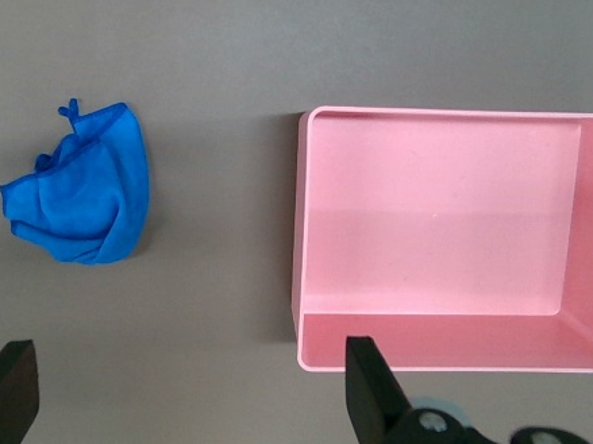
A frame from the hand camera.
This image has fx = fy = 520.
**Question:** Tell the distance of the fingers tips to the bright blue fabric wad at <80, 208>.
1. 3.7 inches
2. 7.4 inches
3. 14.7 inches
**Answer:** 3. 14.7 inches

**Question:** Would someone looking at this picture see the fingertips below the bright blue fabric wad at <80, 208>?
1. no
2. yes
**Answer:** 2. yes

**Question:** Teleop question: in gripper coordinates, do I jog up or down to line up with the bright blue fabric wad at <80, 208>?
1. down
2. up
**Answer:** 1. down

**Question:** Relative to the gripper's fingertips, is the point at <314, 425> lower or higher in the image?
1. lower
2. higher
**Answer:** 1. lower

